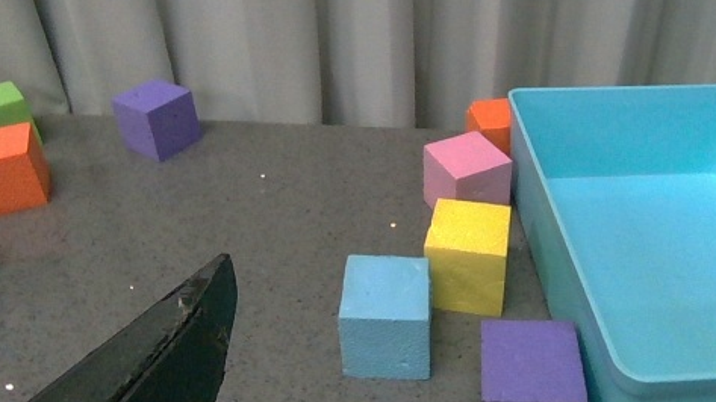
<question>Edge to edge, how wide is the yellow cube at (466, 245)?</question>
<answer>60 millimeters</answer>
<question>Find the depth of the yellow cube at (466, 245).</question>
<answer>440 millimeters</answer>
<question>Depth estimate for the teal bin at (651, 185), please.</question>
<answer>610 millimeters</answer>
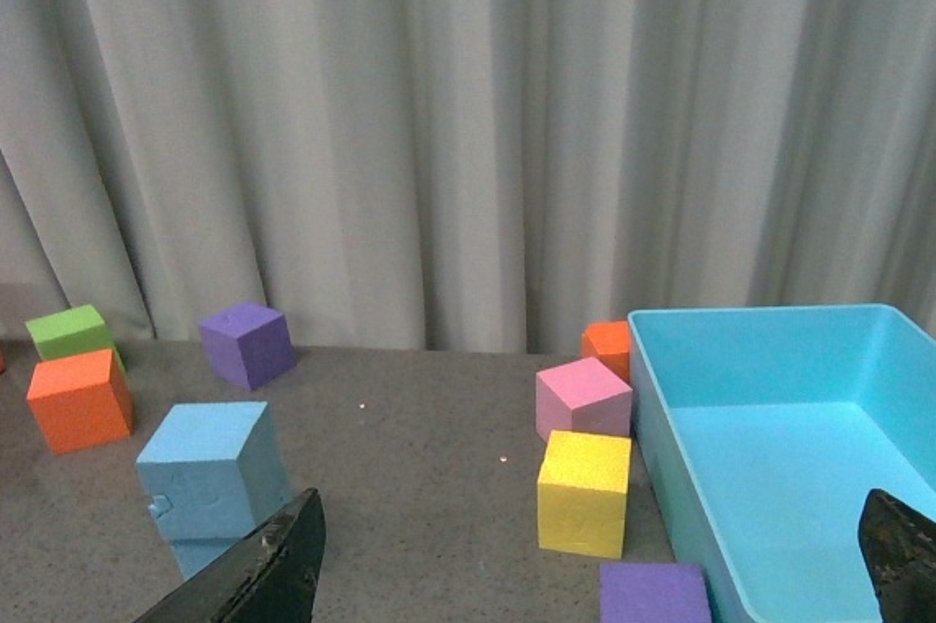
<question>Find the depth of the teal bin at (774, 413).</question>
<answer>607 millimeters</answer>
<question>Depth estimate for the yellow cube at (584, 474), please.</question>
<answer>440 millimeters</answer>
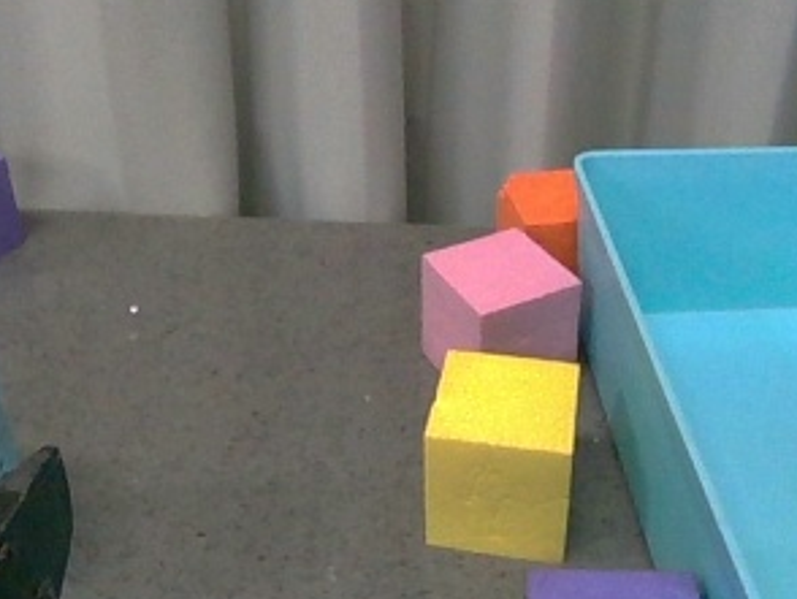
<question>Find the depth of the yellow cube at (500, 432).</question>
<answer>436 millimeters</answer>
